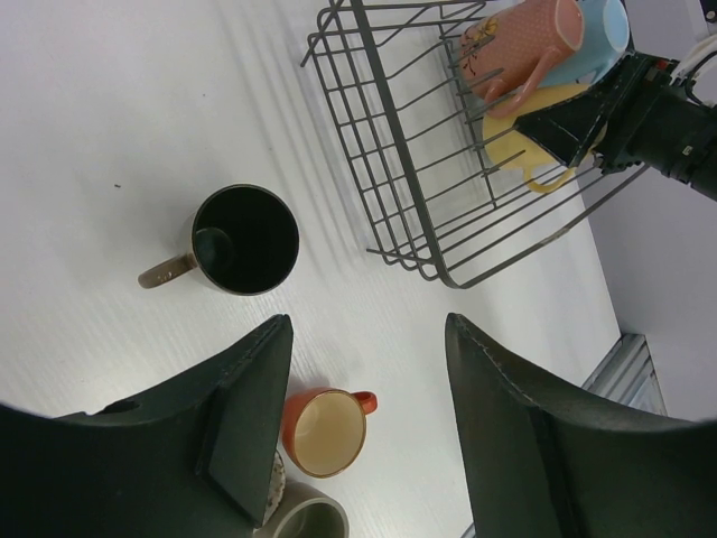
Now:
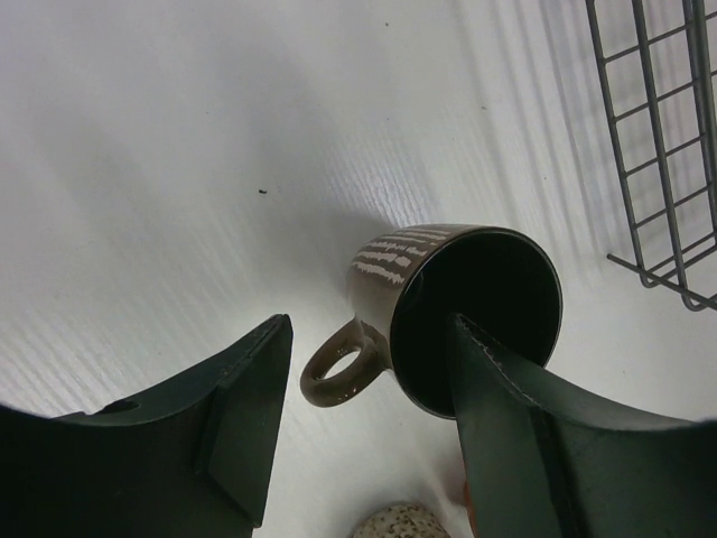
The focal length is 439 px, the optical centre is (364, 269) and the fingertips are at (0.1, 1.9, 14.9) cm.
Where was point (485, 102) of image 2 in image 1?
[271, 146]
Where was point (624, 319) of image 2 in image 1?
[383, 293]
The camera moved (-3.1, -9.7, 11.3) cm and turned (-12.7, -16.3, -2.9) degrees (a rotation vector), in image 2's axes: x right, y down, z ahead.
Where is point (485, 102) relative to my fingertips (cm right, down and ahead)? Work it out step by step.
Same point in image 1: (271, 146)
Lens distortion: small
Without the rotation = (271, 146) rotated by (12.7, 16.3, 2.9) degrees = (404, 33)
Disparity in x = 404 - 485 = -81 px
Pixels from centre = 404 - 364 = 40 px
Depth = (focal length * move right - pixels from centre * move ahead) / disparity = (439 * (-3.1) - 40 * 11.3) / (-81) = (-1360.9 - 452) / (-81) = -1812.9 / (-81) = 22.4 cm
Right of the camera = (x - centre x) * depth / focal length = (485 - 364) * 22.4 / 439 = 6.2 cm
Down from the camera = (y - centre y) * depth / focal length = (102 - 269) * 22.4 / 439 = -8.5 cm
Offset = (right, down, depth) - fingertips = (6.2, -8.5, 22.4) - (0.1, 1.9, 14.9) = (6.1, -10.4, 7.5) cm
Between the fingers? no
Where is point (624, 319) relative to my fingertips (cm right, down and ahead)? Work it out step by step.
Same point in image 1: (383, 293)
Lens distortion: small
Without the rotation = (383, 293) rotated by (12.7, 16.3, 2.9) degrees = (516, 197)
Disparity in y = 197 - 319 = -122 px
Pixels from centre = 197 - 269 = -72 px
Depth = (focal length * move down - pixels from centre * move ahead) / disparity = (439 * (-9.7) - (-72) * 11.3) / (-122) = (-4258.3 - (-813.6)) / (-122) = -3444.7 / (-122) = 28.2 cm
Right of the camera ~ 16.9 cm
Down from the camera ~ 3.3 cm
Offset = (right, down, depth) - fingertips = (16.9, 3.3, 28.2) - (0.1, 1.9, 14.9) = (16.8, 1.4, 13.3) cm
Between the fingers? no
